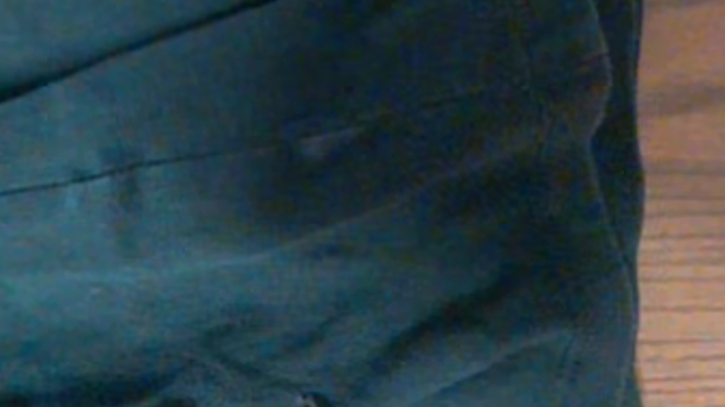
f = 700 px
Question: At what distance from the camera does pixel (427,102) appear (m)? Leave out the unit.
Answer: 0.169

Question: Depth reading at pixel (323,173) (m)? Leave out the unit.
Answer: 0.167

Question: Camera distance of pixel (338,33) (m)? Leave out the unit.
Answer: 0.163

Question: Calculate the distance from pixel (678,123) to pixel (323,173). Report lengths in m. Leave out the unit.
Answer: 0.083

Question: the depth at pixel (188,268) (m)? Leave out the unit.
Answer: 0.164

